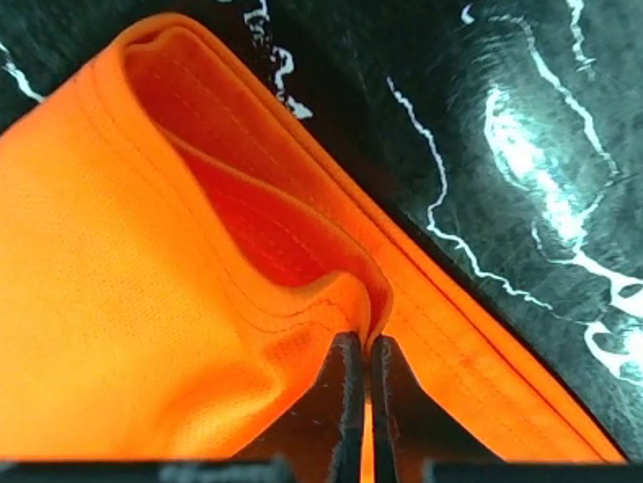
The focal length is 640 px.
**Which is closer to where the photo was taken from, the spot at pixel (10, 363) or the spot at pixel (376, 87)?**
The spot at pixel (376, 87).

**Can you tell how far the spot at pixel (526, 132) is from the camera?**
Around 155 millimeters.

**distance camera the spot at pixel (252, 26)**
Around 150 millimeters.

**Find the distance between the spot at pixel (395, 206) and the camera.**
Around 169 millimeters.

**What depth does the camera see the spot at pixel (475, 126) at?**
Around 155 millimeters.

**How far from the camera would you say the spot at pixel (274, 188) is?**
Around 158 millimeters.

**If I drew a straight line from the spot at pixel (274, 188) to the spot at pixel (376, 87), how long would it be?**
Around 34 millimeters.

